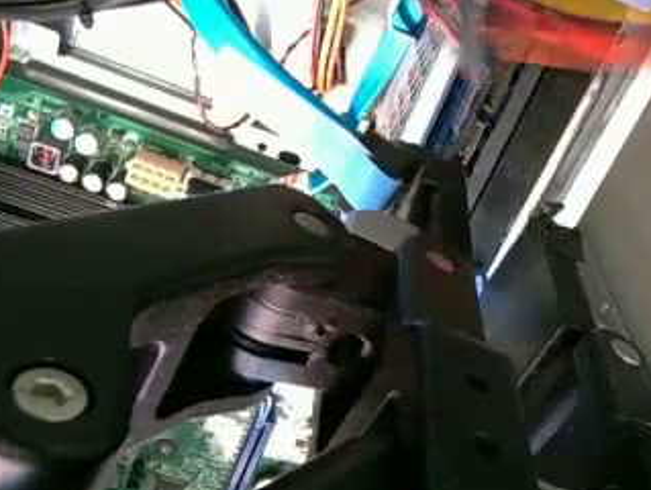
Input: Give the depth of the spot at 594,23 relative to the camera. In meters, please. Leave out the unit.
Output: 0.153
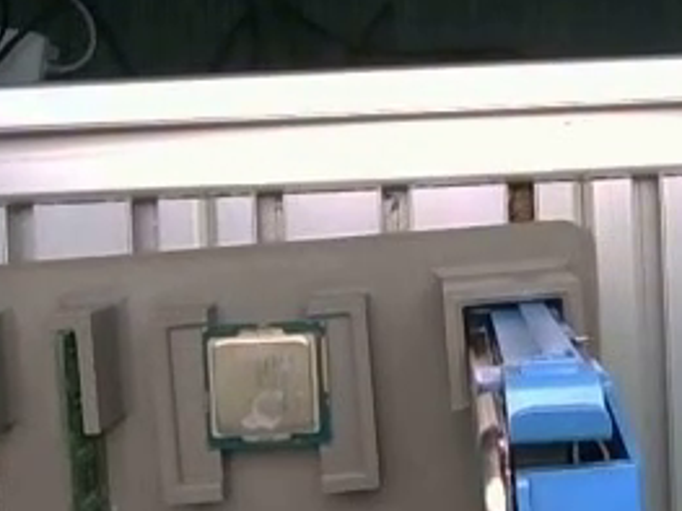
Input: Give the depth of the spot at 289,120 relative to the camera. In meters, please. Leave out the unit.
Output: 0.326
